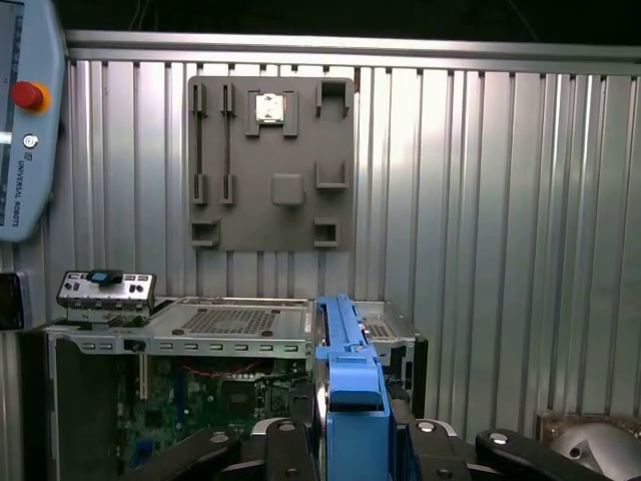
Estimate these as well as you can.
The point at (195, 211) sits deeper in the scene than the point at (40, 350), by 15 centimetres.
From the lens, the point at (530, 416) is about 54 centimetres away.
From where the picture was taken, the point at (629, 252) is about 52 centimetres away.
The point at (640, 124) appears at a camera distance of 51 centimetres.
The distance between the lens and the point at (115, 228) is 51 centimetres.
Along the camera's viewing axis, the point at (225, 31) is 129 centimetres out.
